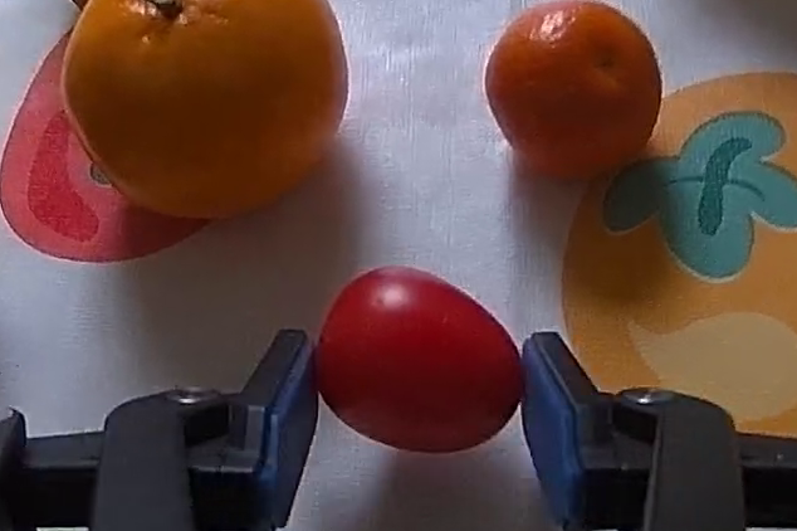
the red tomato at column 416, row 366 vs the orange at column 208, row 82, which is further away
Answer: the orange
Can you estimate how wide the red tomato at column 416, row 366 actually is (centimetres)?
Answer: about 3.1 cm
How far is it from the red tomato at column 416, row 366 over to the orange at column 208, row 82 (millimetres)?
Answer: about 74 mm
